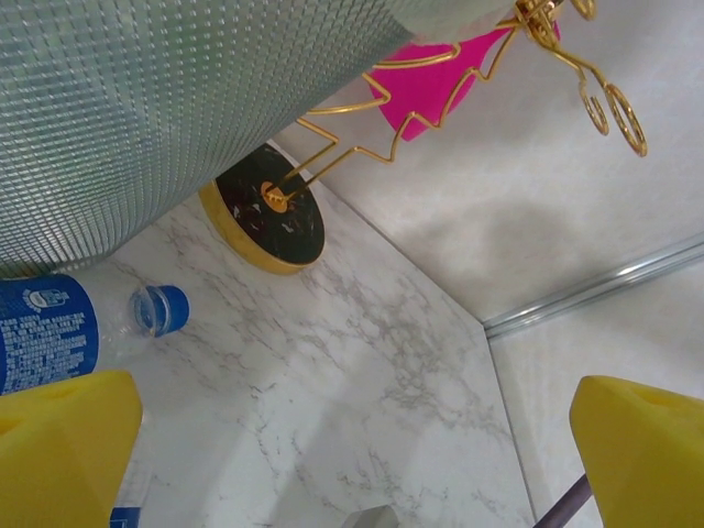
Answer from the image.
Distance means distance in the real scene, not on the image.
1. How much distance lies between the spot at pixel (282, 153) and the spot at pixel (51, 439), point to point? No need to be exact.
~49 centimetres.
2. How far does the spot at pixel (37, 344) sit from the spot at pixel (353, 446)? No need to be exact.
~29 centimetres.
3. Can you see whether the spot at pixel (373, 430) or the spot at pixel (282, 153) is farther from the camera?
The spot at pixel (282, 153).
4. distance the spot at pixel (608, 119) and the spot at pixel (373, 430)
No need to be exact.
~47 centimetres.
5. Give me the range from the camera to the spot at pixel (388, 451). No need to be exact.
~43 centimetres.
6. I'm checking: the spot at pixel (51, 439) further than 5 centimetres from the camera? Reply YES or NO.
YES.
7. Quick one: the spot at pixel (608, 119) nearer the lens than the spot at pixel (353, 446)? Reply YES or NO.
NO.
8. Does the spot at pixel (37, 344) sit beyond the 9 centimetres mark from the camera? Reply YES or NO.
YES.
